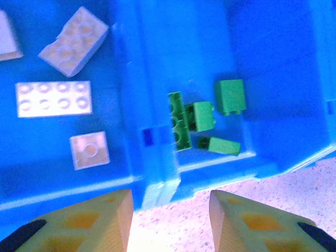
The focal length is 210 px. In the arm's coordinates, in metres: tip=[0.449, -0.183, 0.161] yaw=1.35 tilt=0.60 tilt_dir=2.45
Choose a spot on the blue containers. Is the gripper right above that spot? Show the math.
Blue containers: at (152, 105)
Where the gripper would land: (154, 184)
Offset right in the picture ≈ -0.002 m
Offset up in the picture ≈ 0.049 m
Picture right, in the arm's axes = (cos(yaw), sin(yaw)) = (cos(1.35), sin(1.35)) = (0.219, 0.976)
Picture up, in the arm's axes = (-sin(yaw), cos(yaw)) = (-0.976, 0.219)
Move = offset right × picture right + offset up × picture up = -0.002 × (0.219, 0.976) + 0.049 × (-0.976, 0.219) = (-0.048, 0.009) m
Target = tip + move = (0.449, -0.183) + (-0.048, 0.009) = (0.401, -0.174) m
Distance to move = √((-0.048)² + 0.009²) = 0.049 m
Lined up (within 0.02 m)? 0.049 ≥ 0.02, so no
